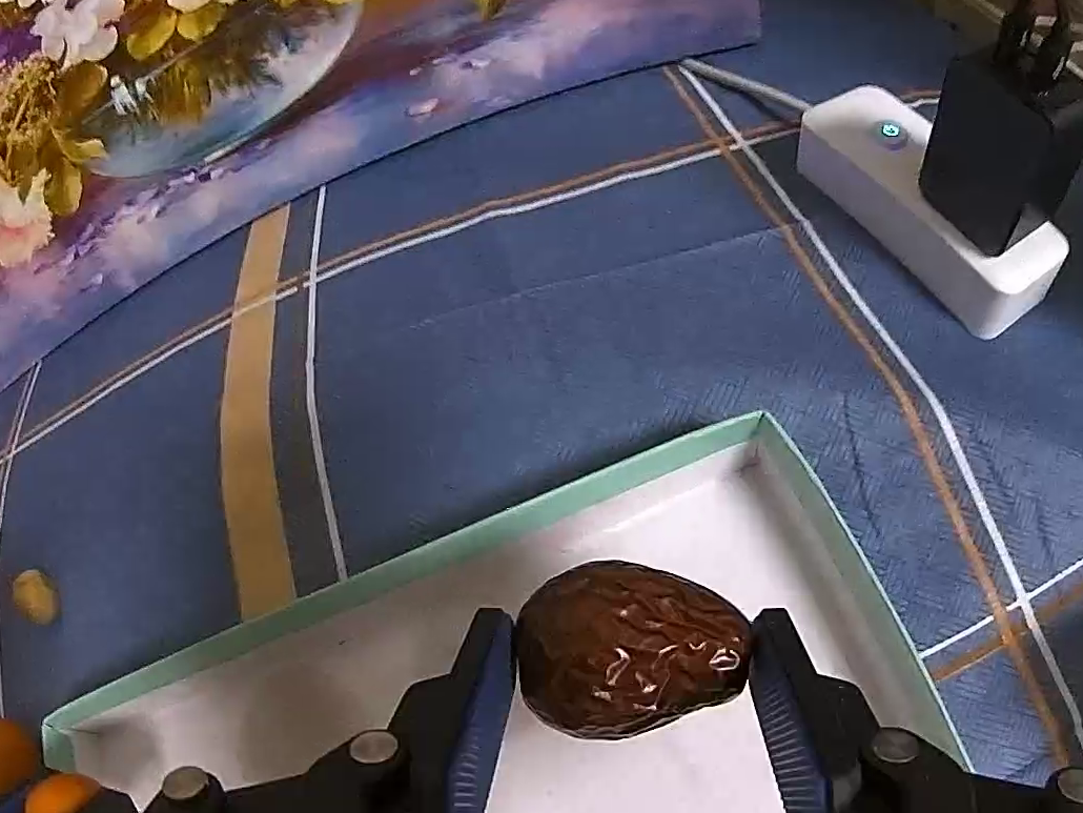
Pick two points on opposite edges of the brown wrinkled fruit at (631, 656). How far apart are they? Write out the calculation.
True span ≈ 3.1 cm
Opposite edges: (631, 563), (631, 734)
Span in the image = 734 - 563 = 171 px
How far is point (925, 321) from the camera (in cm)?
21.2
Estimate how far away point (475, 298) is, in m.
0.23
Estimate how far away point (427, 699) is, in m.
0.09
